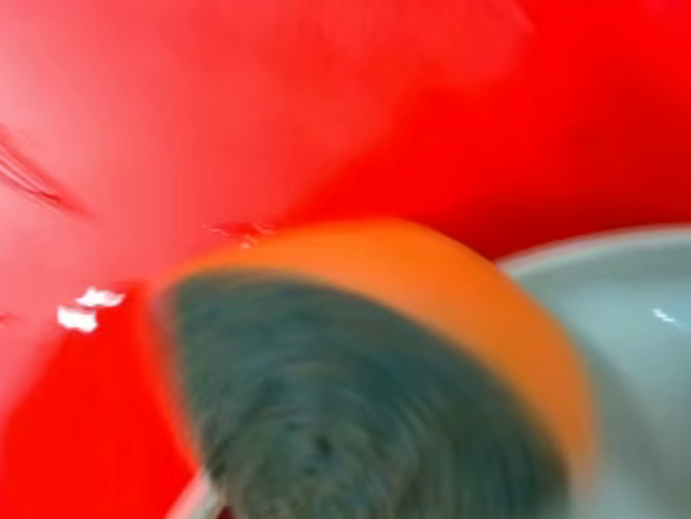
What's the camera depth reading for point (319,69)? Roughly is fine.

The camera is 118mm from point (319,69).

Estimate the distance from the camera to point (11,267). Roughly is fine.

Estimated at 115mm.

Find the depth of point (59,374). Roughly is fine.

About 117mm.

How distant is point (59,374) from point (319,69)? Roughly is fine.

My estimate is 71mm.

